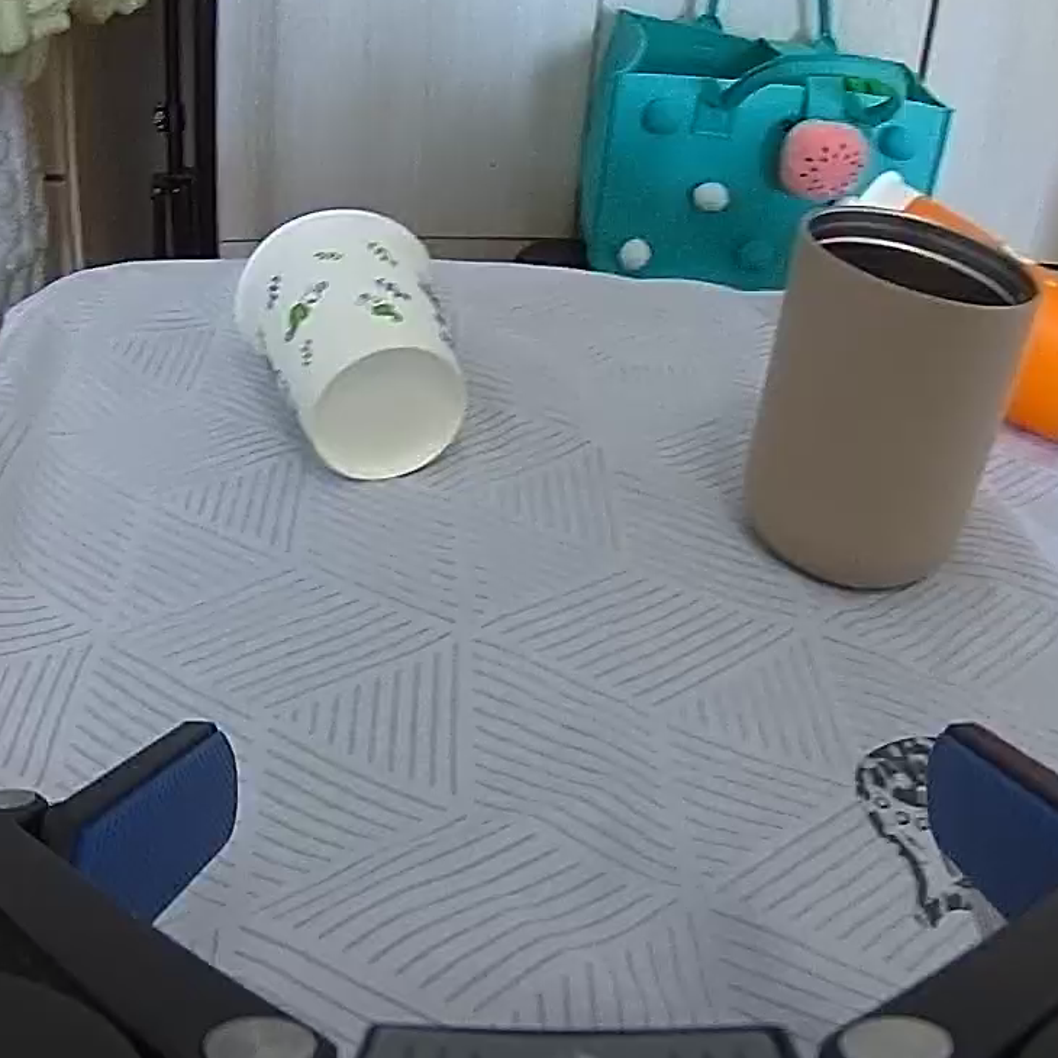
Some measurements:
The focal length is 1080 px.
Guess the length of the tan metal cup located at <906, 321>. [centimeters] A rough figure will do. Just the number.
11
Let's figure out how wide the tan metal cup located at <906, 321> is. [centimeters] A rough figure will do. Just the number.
7
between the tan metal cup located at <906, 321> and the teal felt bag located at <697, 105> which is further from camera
teal felt bag
